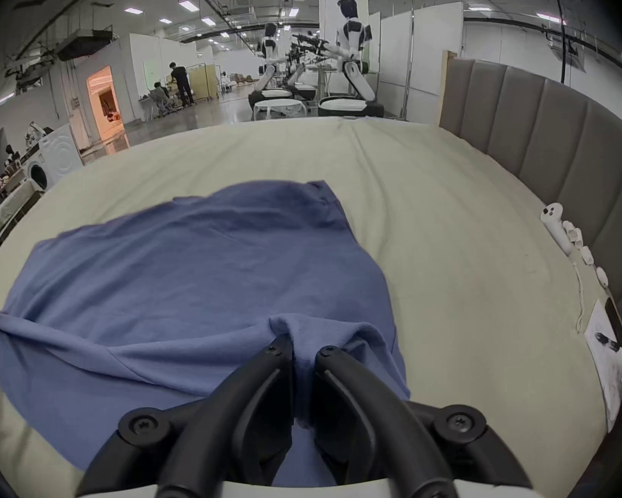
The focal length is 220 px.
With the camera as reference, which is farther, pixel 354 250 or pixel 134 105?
pixel 134 105

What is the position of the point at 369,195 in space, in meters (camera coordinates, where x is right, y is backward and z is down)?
(0.085, -0.303, -0.078)

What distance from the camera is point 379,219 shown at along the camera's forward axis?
26.1 centimetres

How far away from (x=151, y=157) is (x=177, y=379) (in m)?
0.646

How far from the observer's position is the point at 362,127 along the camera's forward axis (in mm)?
622

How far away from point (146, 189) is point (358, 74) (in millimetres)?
2386

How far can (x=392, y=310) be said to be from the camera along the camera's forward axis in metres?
0.171

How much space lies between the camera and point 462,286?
0.187 m

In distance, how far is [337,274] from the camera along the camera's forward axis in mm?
180

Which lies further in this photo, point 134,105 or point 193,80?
point 193,80

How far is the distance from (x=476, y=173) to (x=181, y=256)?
0.616 meters

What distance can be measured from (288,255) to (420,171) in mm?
343

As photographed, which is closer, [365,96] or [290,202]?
[290,202]

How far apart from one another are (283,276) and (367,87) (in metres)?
2.520

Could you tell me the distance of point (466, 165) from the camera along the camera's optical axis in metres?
0.437

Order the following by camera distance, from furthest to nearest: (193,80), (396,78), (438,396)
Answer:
(193,80), (396,78), (438,396)

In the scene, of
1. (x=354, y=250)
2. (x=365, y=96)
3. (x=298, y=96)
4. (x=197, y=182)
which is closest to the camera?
(x=354, y=250)

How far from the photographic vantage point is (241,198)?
24.5 cm

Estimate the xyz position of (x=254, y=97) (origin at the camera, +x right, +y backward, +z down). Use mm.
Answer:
(-885, -2875, -2456)

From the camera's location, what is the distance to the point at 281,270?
6.95 inches

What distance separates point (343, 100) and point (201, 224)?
7.652 feet

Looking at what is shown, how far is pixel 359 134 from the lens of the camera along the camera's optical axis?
1.821ft

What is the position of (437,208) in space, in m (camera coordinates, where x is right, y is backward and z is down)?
(0.189, -0.286, -0.060)
